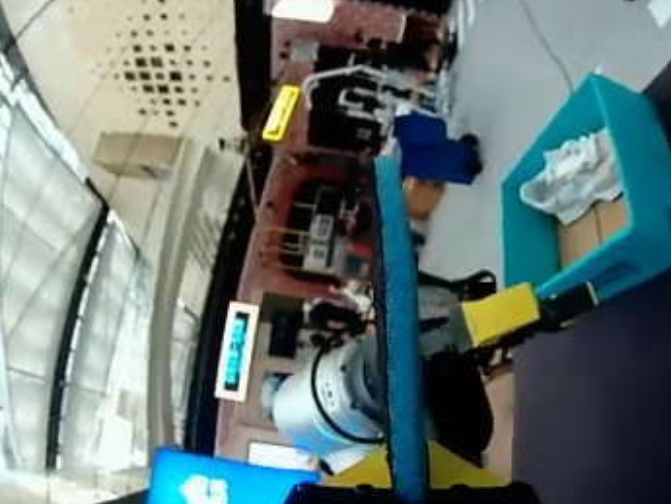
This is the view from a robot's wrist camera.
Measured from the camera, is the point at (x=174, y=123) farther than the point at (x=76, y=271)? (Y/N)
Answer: Y
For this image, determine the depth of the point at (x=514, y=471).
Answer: ~0.79 m
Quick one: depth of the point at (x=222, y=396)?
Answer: ~6.72 m
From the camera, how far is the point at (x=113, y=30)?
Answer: ~4.69 m
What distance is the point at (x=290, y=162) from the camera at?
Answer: ~7.22 m
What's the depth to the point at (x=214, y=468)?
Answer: ~1.32 m
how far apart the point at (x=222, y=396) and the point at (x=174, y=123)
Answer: ~4.69 m
